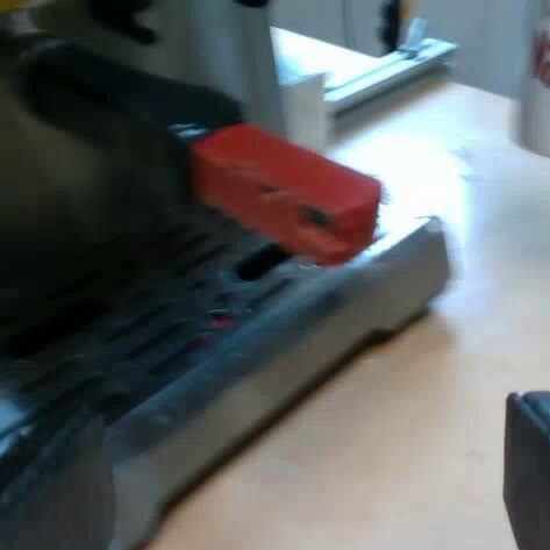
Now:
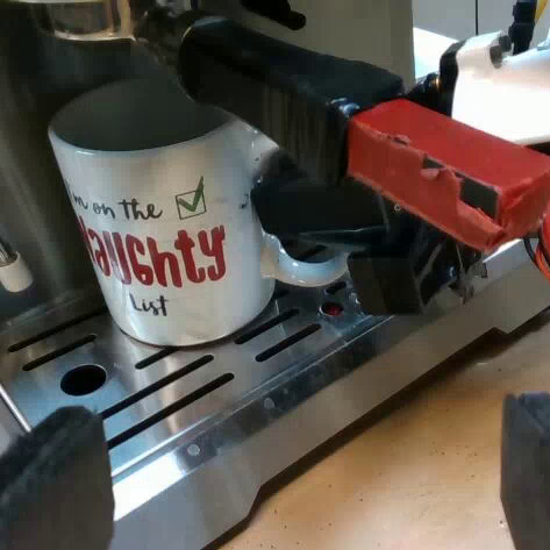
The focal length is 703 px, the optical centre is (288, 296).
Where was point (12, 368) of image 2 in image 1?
out of view
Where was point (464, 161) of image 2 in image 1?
[301, 184]
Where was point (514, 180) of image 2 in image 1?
[345, 203]
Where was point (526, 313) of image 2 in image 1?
[405, 308]
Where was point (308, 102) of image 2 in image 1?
[151, 129]
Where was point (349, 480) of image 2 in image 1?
[247, 486]
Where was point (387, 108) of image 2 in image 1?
[228, 134]
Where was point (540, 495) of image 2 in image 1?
on the gripper
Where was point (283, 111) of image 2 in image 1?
[128, 137]
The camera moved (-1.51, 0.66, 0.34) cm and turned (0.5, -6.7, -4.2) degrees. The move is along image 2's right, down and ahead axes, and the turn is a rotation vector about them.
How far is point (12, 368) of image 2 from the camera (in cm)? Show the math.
Same point in image 1: out of view, so can't triangulate
Depth ≈ 30.8 cm
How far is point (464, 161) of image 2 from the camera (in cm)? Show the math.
Same point in image 1: (301, 184)
Lens distortion: small
With the camera's turn undone = (301, 184) rotated by (-0.5, 6.7, 4.2) degrees = (392, 194)
Shift in x = 392 − 464 = -72 px
Pixels from centre = 392 − 288 = 104 px
Depth = (focal length × move right − pixels from centre × move ahead) / shift = (703 × (-1.51) − 104 × 0.34) / (-72) = (-1061.53 − 35.36) / (-72) = -1096.89 / (-72) = 15.2 cm
